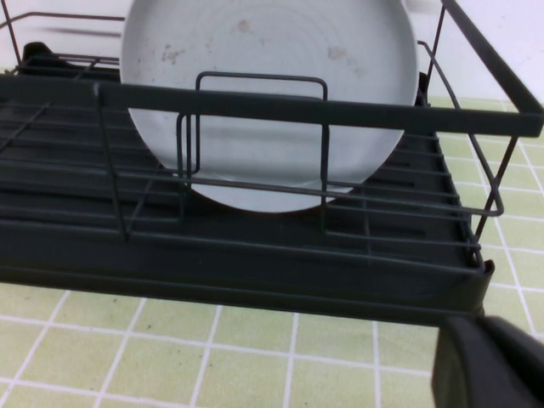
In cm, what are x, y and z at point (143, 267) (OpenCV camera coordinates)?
(-8.7, 3.6, 35.4)

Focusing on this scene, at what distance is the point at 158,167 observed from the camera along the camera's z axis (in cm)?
46.1

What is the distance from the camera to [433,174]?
0.466 meters

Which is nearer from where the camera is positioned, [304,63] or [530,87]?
[304,63]

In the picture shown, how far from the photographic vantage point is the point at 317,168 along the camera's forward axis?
40.8 cm

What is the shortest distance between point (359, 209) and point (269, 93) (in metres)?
0.116

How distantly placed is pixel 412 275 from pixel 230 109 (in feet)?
0.563

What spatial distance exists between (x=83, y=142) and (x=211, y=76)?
152 mm

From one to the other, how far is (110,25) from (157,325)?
1.419ft

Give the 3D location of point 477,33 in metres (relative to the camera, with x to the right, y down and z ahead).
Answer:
(0.160, -0.140, 0.402)

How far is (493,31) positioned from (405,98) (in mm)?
310

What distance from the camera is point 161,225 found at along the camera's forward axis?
0.387 m

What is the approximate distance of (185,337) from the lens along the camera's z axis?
34.1 centimetres

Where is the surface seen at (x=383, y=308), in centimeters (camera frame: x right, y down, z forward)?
(7.7, 6.4, 35.3)

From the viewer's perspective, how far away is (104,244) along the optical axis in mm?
363

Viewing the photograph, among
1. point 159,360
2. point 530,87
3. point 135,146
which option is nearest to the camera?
point 159,360

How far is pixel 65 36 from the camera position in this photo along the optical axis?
638mm

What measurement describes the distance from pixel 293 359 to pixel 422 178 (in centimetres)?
22.0

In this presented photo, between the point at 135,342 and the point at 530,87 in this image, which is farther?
the point at 530,87

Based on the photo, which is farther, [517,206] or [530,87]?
[530,87]

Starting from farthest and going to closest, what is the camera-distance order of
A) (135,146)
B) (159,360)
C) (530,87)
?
(530,87) > (135,146) > (159,360)

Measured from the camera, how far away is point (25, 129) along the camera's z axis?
49.1 centimetres

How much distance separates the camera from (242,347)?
337mm
